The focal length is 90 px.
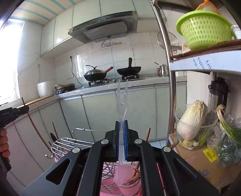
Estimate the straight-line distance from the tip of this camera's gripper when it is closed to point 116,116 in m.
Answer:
0.869

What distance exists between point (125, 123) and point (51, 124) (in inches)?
44.21

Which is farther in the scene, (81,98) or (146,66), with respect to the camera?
(146,66)

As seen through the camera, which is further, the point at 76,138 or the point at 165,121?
the point at 76,138

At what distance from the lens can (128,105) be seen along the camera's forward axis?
3.080 ft

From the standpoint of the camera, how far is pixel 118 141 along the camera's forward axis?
85mm

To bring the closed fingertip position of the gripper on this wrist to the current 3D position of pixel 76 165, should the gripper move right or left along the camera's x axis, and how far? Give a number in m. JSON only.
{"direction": "left", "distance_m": 0.034}

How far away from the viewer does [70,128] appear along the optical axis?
113.4cm

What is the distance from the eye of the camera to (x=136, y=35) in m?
1.214

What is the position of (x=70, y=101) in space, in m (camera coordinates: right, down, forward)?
(-0.616, 0.025, 1.013)

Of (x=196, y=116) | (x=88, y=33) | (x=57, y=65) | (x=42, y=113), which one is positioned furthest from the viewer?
(x=57, y=65)

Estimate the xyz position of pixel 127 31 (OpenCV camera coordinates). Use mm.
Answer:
(101, -1083, 1197)

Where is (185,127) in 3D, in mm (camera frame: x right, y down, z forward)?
(261, 111, 299)

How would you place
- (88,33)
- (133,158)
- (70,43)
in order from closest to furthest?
1. (133,158)
2. (88,33)
3. (70,43)

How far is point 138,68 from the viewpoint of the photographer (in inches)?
41.18

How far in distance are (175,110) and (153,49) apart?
1.209 metres

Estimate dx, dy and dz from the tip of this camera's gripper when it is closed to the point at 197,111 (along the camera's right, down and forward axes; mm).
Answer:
(339, 17, 175)

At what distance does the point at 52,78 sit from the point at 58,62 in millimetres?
350

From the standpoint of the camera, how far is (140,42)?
48.89 inches

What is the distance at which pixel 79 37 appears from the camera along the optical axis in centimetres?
106.2

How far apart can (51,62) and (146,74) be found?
185.1 cm

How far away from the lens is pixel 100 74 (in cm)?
111.2

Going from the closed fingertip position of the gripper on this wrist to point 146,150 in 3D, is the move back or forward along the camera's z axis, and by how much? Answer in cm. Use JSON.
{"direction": "back", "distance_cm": 6.3}

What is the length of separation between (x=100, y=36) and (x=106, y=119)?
124.6 cm

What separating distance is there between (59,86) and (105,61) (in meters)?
0.798

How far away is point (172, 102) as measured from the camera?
422 mm

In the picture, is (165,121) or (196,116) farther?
(165,121)
